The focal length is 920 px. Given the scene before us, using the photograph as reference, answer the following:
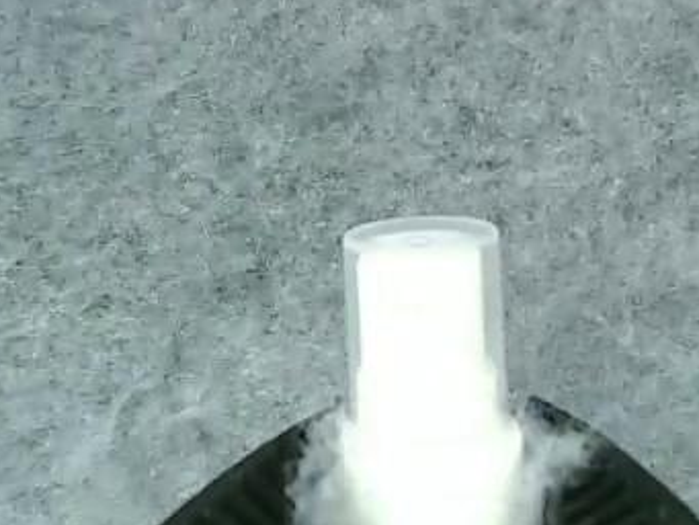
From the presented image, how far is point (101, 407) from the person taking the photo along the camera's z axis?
0.700 feet

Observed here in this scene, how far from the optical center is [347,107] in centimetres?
19.9

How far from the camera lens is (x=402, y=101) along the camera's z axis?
0.651 feet

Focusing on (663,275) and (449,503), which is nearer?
(449,503)

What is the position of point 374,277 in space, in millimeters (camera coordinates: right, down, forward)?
(3, 2, 112)

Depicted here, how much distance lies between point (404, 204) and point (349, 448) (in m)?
0.10

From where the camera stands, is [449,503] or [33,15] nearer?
[449,503]

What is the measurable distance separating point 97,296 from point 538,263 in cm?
9.8

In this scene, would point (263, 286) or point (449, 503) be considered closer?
point (449, 503)

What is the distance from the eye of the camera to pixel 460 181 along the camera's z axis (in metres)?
0.20

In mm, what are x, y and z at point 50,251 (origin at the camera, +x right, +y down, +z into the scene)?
(-65, -2, 207)

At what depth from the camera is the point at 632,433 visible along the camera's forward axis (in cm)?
21.3

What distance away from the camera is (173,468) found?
0.709ft

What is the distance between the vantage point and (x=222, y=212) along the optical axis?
0.20 m

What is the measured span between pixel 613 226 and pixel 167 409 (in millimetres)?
109

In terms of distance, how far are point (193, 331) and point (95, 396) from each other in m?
0.03

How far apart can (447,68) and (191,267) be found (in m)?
0.07

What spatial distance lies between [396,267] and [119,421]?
124 mm

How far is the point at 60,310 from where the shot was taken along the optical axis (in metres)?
0.21

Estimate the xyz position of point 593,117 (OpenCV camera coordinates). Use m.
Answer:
(0.053, -0.031, 0.198)

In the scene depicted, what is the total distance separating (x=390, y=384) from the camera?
0.11m
